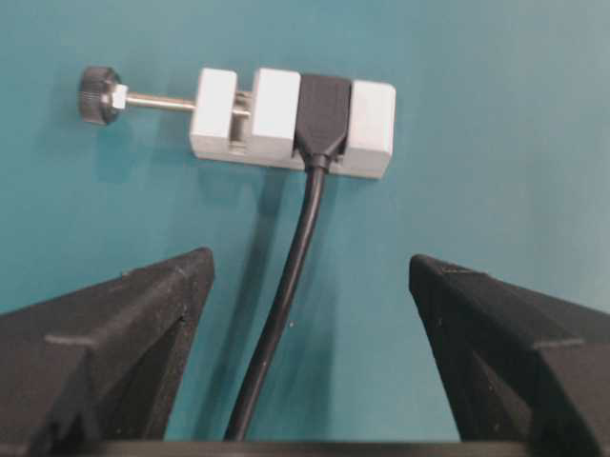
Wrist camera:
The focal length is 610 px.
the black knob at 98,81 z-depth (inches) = 8
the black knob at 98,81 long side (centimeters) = 2
